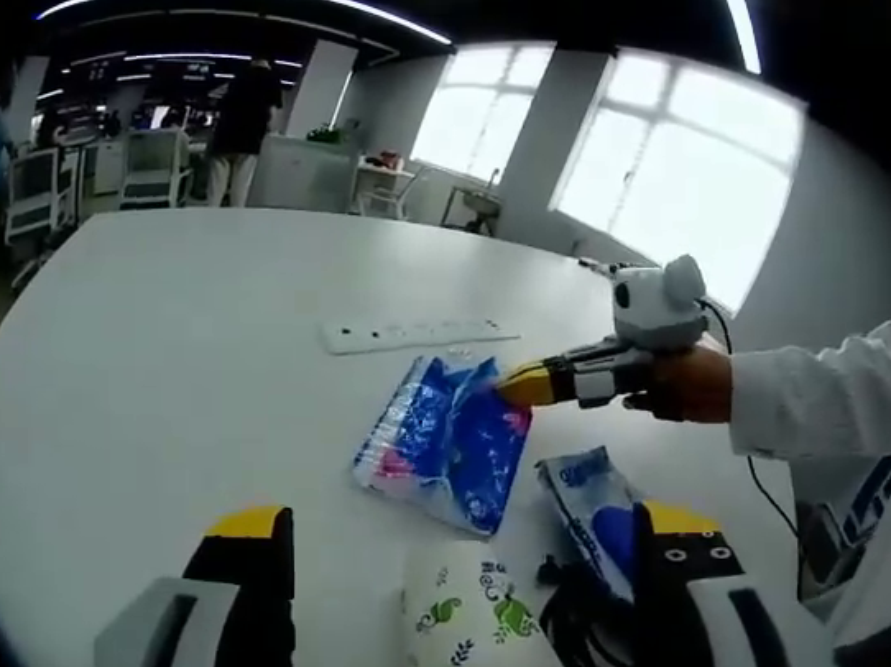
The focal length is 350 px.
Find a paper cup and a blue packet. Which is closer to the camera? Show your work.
Paper cup: pixel (479, 649), depth ≈ 9.7 cm
Blue packet: pixel (443, 447), depth ≈ 23.2 cm
Comparison: 9.7 < 23.2
Answer: paper cup
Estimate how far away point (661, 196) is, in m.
2.019
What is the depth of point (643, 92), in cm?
188.0
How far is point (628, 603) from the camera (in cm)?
15.0
